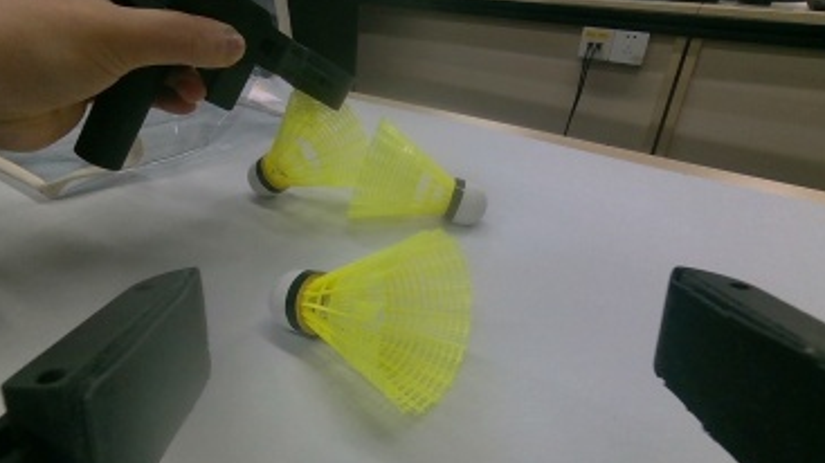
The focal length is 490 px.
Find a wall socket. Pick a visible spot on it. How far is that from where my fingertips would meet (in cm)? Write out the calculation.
Where the fingertips would meet: at (426, 281), depth: about 11.2 cm
Wall socket: at (612, 43), depth: about 133.6 cm
Ahead = object depth - fingertip depth = 133.6 - 11.2 = 122.4 cm
Right of the fingertips: about 60.8 cm
Down from the fingertips: about -58.3 cm
Distance = sqrt(ahead^2 + right^2 + down^2) = sqrt(122.4^2 + 60.8^2 + (-58.3)^2) = 148.6 cm
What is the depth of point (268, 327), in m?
0.21
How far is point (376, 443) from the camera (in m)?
0.17
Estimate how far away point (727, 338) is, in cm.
7.6
